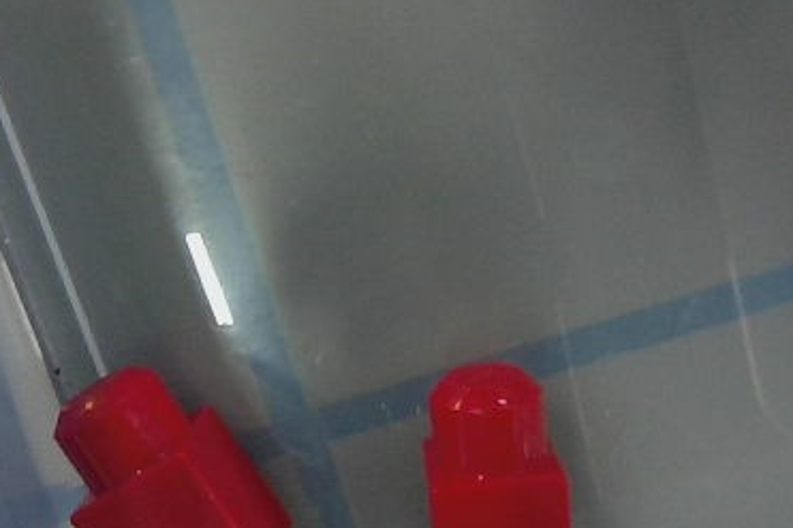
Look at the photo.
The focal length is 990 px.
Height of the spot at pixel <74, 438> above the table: 3 cm
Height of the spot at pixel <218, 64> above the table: 0 cm
